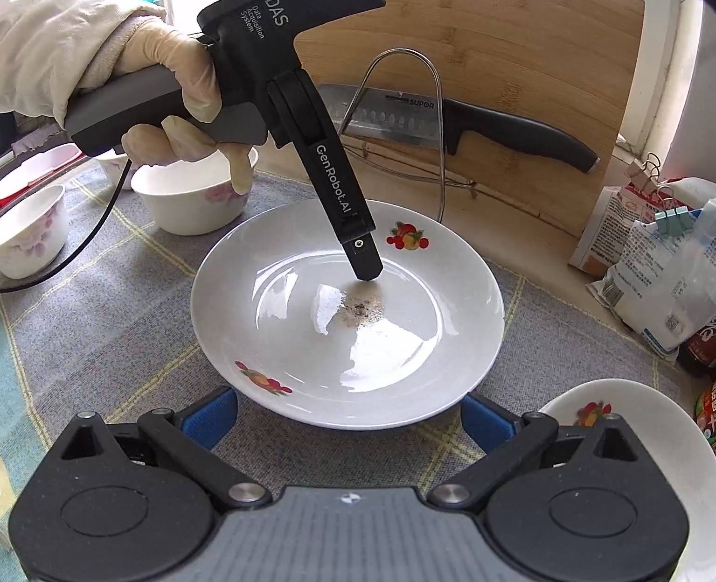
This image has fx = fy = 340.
Let me know the depth of the spot at (181, 300).
a: 41 centimetres
b: 22 centimetres
b
the grey checked mat at (106, 327) vs the spot at (320, 449), which is further away
a: the grey checked mat at (106, 327)
b: the spot at (320, 449)
a
Distance from camera: which is greater, the spot at (271, 273) or the spot at (298, 113)?
a: the spot at (298, 113)
b: the spot at (271, 273)
b
